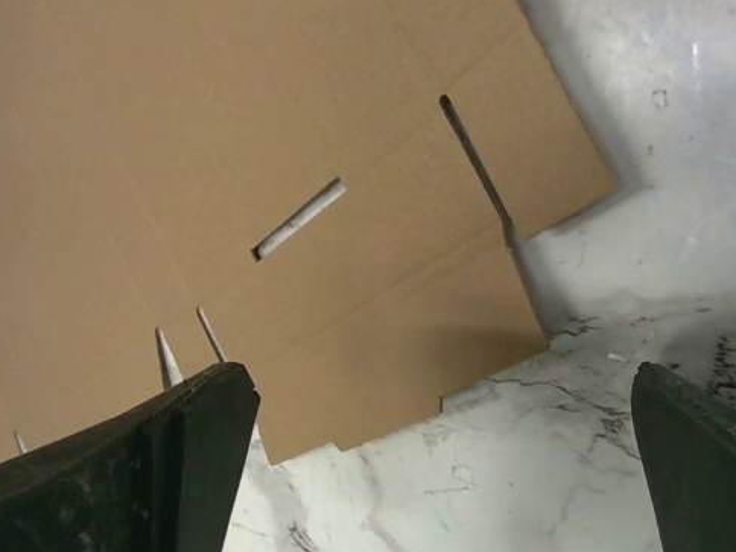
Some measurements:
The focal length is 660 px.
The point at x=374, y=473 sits 21 cm from the camera.
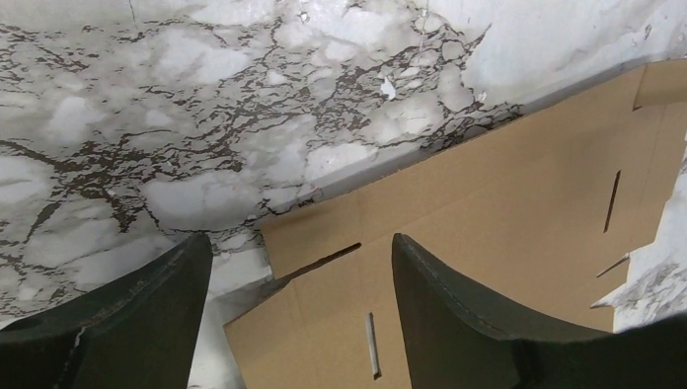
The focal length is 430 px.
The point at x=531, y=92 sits 22 cm from the camera.
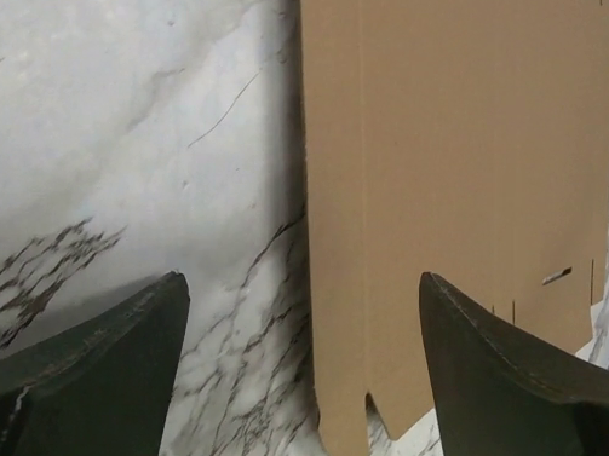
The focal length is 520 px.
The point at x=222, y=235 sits 17 cm from the camera.
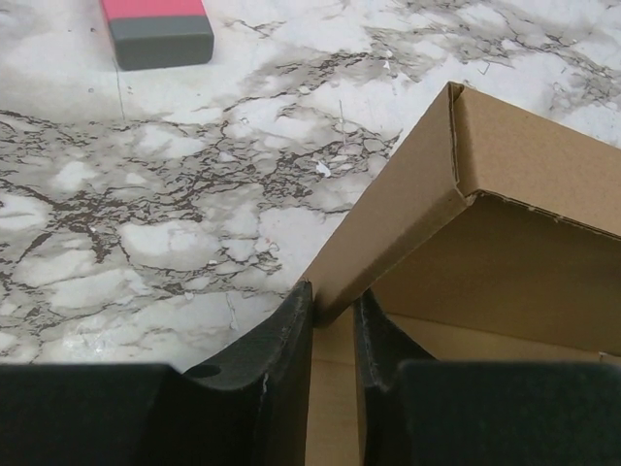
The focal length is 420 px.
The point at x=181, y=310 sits 18 cm from the camera.
